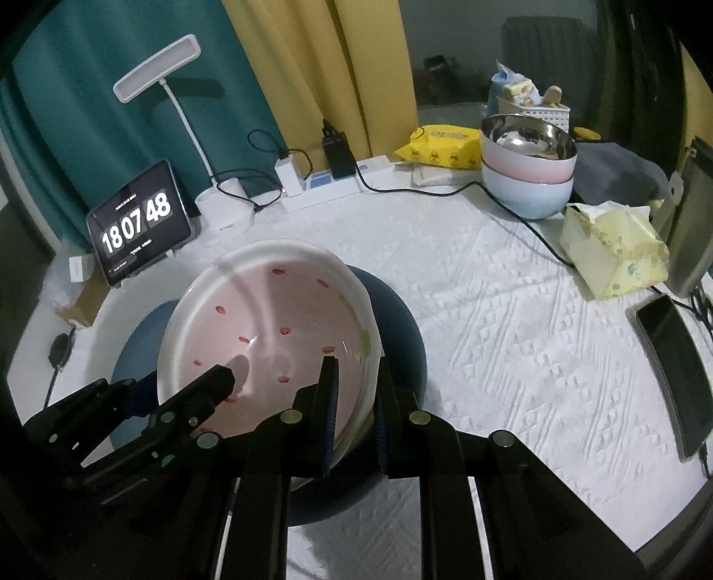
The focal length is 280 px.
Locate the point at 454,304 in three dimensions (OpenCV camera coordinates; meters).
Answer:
(0.090, 0.013, 0.233)

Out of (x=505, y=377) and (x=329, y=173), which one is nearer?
(x=505, y=377)

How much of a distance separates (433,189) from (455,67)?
425mm

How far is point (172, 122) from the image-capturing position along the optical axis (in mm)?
332

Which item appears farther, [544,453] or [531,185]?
[531,185]

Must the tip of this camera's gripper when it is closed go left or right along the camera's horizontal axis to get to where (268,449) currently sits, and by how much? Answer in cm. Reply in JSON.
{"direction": "left", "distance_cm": 2.4}

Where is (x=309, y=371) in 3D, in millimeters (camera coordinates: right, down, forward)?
(-25, 46, 151)

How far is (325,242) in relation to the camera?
0.344 meters

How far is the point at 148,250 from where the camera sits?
424mm

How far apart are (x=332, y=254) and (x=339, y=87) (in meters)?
0.374

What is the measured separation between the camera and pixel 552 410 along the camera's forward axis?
14.6 centimetres

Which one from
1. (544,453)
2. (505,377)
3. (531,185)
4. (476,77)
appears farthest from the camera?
(476,77)

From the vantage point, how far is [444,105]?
1.835 ft

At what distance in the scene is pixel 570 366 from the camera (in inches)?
6.32

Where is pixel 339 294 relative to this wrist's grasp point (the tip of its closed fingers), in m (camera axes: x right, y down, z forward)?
(-0.007, -0.035, -0.003)

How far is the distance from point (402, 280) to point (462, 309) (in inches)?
2.66

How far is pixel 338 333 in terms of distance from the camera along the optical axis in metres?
0.146

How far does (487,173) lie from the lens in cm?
26.2

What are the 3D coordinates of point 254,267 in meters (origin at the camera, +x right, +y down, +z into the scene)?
(-0.054, -0.013, 0.143)

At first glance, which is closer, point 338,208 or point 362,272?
point 362,272

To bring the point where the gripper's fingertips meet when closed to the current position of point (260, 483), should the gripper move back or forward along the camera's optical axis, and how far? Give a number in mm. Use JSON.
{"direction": "back", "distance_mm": 79}

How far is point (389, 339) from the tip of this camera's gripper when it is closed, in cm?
2.2

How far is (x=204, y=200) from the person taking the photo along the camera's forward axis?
16.08 inches

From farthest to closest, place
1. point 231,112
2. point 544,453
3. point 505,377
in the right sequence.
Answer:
point 231,112
point 505,377
point 544,453

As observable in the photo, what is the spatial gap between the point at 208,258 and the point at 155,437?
376 mm

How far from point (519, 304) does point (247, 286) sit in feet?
0.714

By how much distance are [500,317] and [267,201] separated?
0.417m
